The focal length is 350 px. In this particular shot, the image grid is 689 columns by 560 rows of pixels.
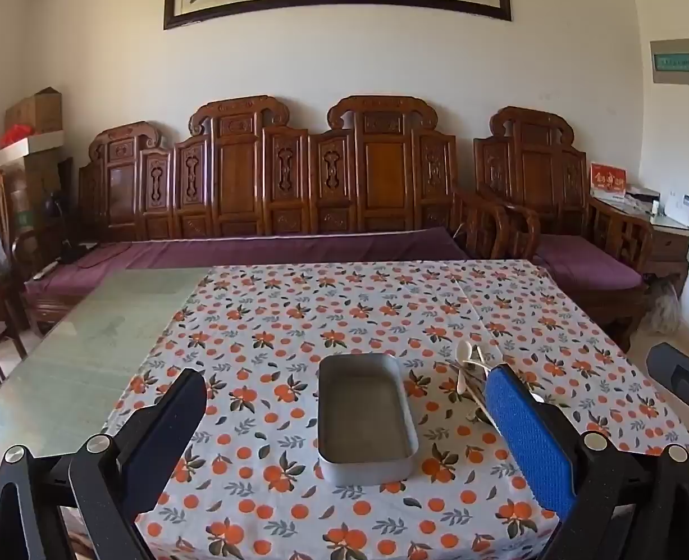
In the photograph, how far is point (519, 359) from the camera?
22.95 inches

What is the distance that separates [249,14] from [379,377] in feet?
5.69

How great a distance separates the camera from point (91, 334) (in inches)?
25.88

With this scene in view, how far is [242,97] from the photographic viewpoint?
146.1 centimetres

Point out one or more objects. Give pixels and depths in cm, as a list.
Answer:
- empty grey metal tray [366, 419]: 48.2 cm

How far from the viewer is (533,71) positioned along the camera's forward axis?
1.38 m

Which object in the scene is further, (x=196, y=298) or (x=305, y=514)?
(x=196, y=298)

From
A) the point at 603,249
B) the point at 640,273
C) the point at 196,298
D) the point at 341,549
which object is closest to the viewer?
the point at 341,549

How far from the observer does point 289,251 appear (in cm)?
139.9

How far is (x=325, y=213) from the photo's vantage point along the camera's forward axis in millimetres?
1597

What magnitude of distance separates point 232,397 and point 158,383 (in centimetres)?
15.3

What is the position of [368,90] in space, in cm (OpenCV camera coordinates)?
(11.3, -90.5, 147.7)

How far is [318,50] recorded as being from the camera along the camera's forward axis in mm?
1392

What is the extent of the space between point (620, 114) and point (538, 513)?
7.278 feet

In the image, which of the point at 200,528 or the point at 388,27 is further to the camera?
the point at 388,27

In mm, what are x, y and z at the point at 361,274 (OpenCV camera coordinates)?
(45, -15, 930)

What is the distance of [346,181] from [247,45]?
2.845 feet

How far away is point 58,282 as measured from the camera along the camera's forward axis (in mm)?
1141
